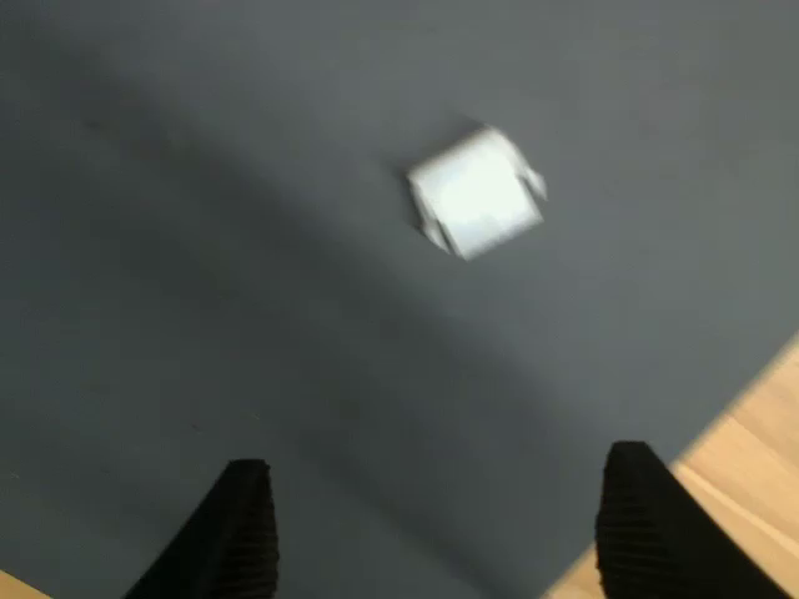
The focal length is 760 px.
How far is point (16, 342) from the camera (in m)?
0.21
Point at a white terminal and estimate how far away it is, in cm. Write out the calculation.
Pixel: (476, 192)
Opposite edges: (422, 224), (528, 166)
Size in the image = √((528 - 422)² + (224 - 166)²) = 121 px
Actual size ≈ 3.1 cm
Distance from the camera = focal length × actual size / size in the image = 760 × 3.1 / 121 = 19.5 cm
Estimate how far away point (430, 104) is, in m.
0.19
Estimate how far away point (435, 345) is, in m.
0.22
